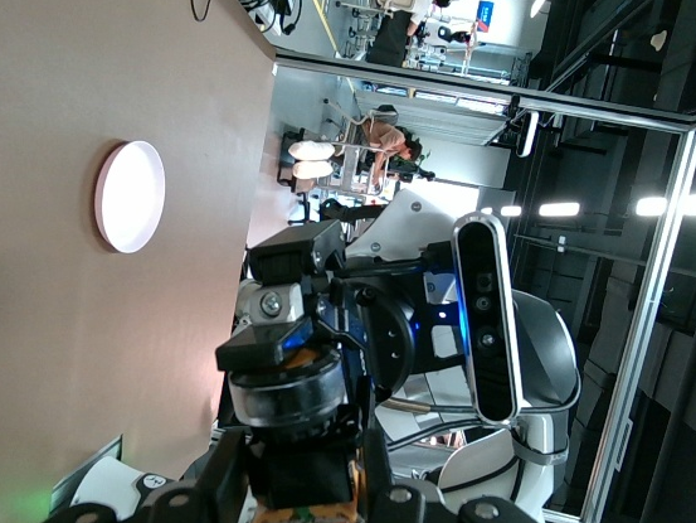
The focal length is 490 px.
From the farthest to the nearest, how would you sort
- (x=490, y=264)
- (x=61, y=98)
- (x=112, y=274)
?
(x=112, y=274)
(x=61, y=98)
(x=490, y=264)

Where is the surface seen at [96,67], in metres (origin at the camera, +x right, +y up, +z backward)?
(-0.352, 0.271, -0.672)

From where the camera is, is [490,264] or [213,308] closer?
[490,264]

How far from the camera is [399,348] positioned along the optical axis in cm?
25.4

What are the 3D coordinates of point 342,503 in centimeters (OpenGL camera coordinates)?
(-0.1, -7.1, -14.1)

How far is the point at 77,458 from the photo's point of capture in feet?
2.637

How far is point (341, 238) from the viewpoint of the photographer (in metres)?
0.214

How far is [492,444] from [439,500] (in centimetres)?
43.6

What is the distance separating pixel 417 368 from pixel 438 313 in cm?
3.2

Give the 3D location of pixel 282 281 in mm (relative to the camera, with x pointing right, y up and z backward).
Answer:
(-22, -7, -165)

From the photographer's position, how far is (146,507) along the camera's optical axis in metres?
0.119

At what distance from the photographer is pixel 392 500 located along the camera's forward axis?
0.372 feet

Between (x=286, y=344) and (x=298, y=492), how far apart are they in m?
0.043

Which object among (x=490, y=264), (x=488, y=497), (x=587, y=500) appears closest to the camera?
(x=488, y=497)

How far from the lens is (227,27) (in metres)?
1.077

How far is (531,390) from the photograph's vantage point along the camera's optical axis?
370mm

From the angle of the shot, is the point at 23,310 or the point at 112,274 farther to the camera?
the point at 112,274

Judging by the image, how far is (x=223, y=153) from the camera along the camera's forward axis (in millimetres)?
1198

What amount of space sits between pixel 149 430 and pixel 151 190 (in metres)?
0.553

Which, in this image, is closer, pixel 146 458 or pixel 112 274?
pixel 112 274

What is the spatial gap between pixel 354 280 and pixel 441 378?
0.263 ft

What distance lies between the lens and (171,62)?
0.871 meters

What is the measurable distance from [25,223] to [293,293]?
0.586 metres
